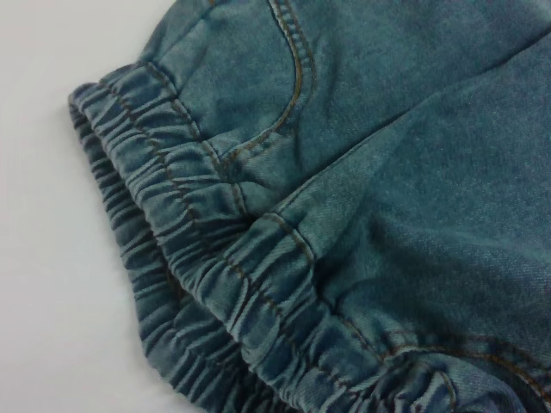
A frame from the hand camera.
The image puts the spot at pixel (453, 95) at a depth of 27 cm.
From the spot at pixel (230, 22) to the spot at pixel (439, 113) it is 12 cm.
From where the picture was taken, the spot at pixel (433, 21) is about 29 cm away.
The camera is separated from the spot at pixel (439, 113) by 26 cm.
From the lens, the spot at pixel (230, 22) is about 27 cm away.
